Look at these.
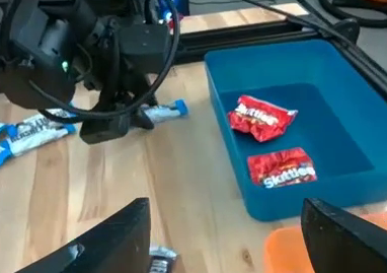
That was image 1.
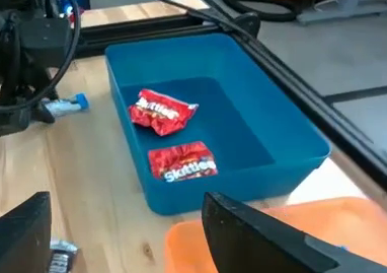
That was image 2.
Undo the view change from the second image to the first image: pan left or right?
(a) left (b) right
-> b
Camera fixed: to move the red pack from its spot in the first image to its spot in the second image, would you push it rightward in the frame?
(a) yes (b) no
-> b
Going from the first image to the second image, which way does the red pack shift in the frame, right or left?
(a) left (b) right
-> a
